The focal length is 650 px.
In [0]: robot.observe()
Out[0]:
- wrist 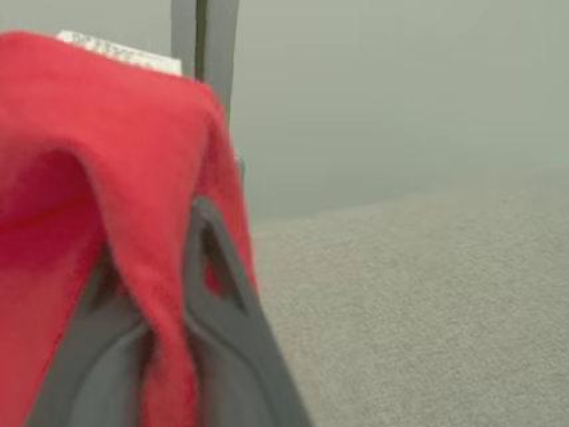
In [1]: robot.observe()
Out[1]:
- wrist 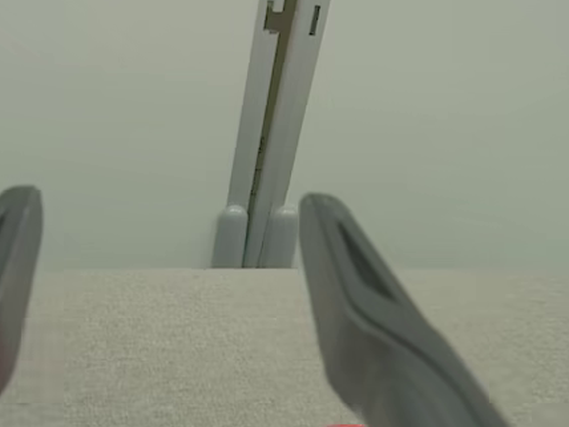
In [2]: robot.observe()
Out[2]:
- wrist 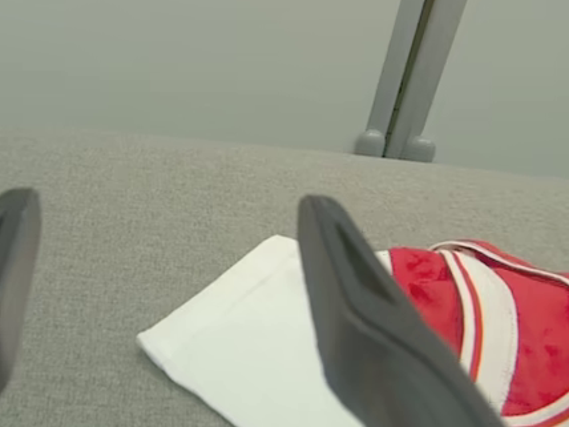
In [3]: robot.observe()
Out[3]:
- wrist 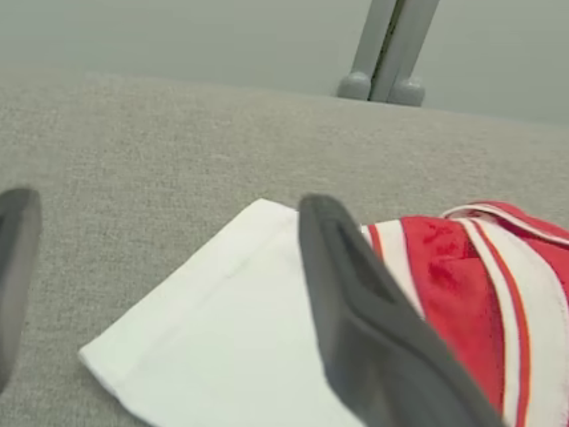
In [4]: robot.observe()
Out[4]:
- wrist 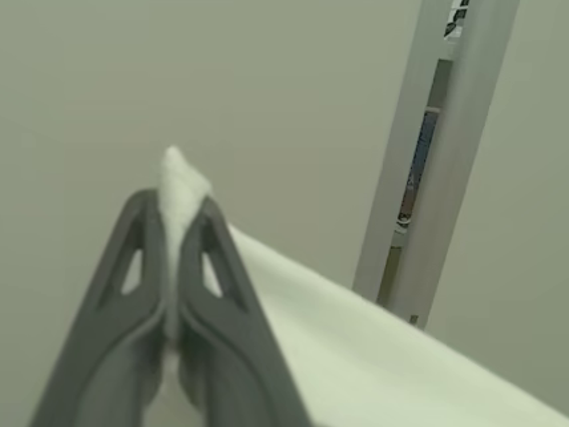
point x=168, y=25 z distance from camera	51.5 centimetres
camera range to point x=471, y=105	54.1 centimetres
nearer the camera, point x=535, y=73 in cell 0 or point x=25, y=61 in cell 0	point x=25, y=61 in cell 0
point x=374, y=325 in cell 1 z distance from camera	8.5 centimetres
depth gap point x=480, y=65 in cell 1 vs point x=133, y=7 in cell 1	17.8 centimetres
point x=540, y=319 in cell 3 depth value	25.6 centimetres
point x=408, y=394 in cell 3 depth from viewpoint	7.8 centimetres
